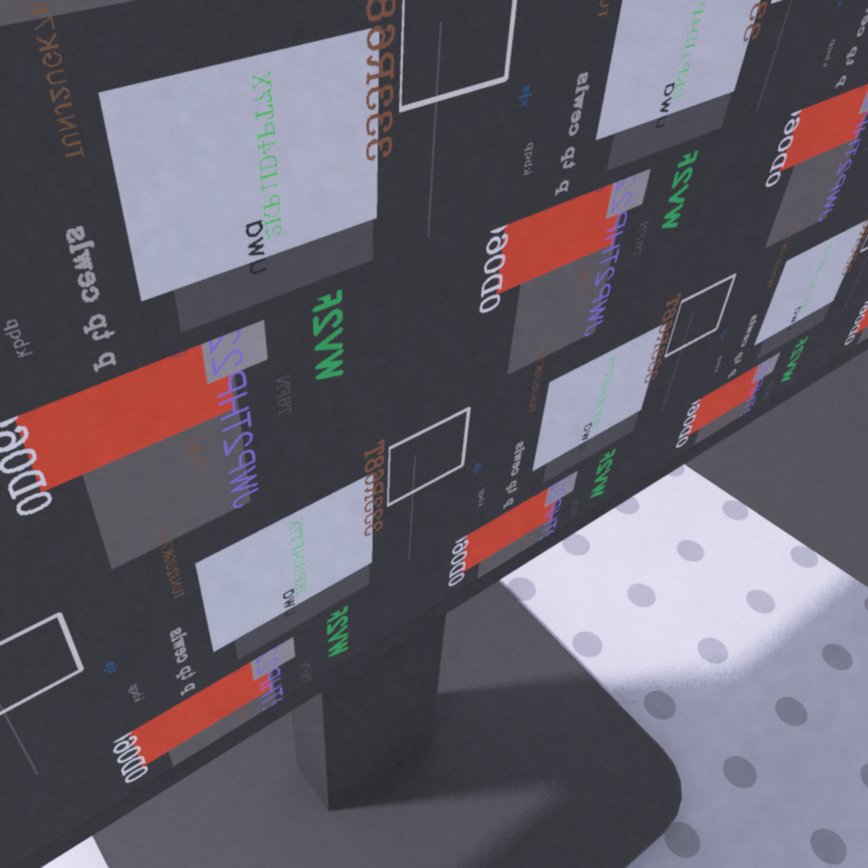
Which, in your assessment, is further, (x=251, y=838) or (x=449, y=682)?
(x=449, y=682)

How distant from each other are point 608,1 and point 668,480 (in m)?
0.389

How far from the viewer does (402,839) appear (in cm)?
38.1

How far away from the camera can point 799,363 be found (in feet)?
1.293

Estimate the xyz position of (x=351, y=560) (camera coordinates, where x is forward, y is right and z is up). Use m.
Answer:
(0.260, -0.023, -0.036)

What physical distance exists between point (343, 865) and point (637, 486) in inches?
7.61

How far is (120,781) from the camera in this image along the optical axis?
0.830ft

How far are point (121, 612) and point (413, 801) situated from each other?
22.4 cm

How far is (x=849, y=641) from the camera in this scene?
47.4 cm

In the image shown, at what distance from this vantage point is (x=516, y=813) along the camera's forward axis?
0.391 metres

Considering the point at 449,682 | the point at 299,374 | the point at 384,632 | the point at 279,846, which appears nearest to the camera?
the point at 299,374

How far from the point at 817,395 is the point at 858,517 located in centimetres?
28.4

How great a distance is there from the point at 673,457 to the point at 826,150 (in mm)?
127

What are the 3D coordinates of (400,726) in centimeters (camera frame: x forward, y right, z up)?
(38.1, -1.4, -12.1)

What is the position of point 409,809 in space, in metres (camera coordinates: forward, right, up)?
(0.390, -0.010, -0.159)

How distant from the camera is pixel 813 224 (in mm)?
320

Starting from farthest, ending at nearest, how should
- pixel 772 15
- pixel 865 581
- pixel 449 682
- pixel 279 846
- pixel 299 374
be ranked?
pixel 865 581, pixel 449 682, pixel 279 846, pixel 772 15, pixel 299 374

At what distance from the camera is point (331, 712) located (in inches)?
13.11

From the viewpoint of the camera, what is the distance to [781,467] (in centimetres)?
149.8

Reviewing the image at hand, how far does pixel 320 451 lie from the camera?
22.2 cm

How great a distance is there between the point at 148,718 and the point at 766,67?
0.780 feet

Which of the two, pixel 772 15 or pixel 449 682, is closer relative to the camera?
pixel 772 15
